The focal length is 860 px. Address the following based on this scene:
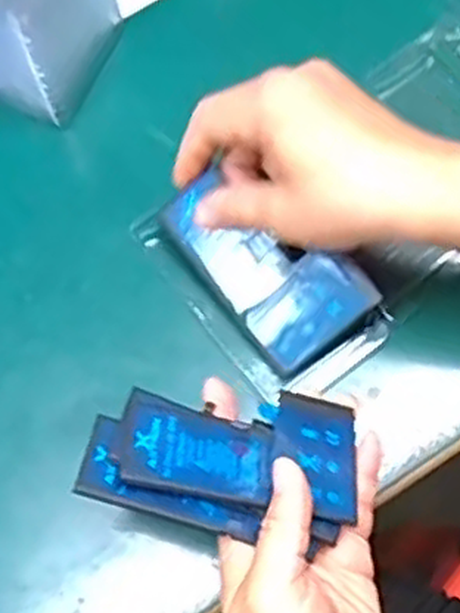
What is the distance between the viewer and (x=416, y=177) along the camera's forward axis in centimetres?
36.6

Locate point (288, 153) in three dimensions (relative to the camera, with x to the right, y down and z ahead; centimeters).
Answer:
(2.5, -6.2, 37.3)

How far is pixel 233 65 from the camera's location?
497 mm

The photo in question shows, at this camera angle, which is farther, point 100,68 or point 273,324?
point 100,68

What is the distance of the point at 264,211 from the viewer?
39.1cm

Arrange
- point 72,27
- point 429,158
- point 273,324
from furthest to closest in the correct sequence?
point 72,27
point 273,324
point 429,158

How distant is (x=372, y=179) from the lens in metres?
0.367

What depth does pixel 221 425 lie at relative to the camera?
0.370m

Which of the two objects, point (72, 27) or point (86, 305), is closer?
point (86, 305)

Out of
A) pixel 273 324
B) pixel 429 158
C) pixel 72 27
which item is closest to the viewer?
pixel 429 158

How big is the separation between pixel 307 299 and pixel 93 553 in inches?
6.29

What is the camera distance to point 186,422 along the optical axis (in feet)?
1.193

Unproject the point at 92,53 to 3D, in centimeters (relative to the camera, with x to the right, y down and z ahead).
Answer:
(-7.4, -13.4, 49.9)

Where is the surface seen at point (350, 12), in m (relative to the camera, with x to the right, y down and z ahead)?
(0.067, -0.159, 0.507)

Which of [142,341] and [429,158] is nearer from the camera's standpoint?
[429,158]

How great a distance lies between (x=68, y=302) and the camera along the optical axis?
1.476ft

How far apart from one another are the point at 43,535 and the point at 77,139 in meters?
0.209

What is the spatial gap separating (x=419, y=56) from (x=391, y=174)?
15.3 cm

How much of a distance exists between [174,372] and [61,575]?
4.47 inches

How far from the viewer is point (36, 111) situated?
0.483m

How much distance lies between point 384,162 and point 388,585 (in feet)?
1.259

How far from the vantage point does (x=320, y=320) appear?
42.2cm

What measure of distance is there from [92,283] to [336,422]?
0.488ft
